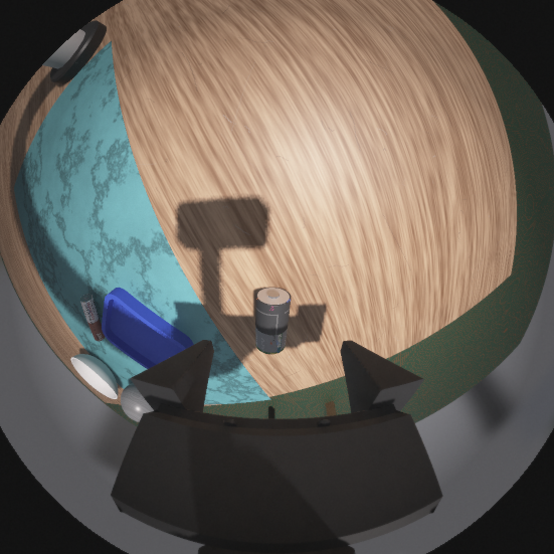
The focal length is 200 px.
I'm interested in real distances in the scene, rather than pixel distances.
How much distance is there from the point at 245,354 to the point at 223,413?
2213mm

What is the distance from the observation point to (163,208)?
0.12 metres

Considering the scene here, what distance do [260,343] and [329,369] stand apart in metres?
0.10

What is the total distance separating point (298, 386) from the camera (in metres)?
0.22

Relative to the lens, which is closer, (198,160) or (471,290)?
(198,160)

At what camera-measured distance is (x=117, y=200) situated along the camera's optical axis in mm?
119

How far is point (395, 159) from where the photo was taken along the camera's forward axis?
4.25 inches

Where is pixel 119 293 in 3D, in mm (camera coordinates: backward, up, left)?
(-150, -16, 155)

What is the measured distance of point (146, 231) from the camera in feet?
0.43

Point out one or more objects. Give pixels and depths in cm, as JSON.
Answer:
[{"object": "bowl", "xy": [95, 378], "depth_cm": 22.9}, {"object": "tray", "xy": [139, 333], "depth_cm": 17.9}, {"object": "ball", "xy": [134, 403], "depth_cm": 18.6}, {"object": "battery", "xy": [271, 319], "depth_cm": 13.6}]

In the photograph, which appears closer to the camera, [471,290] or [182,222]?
[182,222]

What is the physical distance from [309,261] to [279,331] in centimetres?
5.7

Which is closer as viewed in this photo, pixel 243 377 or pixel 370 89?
pixel 370 89

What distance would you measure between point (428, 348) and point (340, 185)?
1947 millimetres

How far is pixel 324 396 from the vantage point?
156.5 centimetres

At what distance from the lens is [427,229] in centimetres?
13.0

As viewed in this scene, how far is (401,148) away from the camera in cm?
10.3

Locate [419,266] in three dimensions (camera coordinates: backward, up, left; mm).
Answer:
(-146, 9, -130)
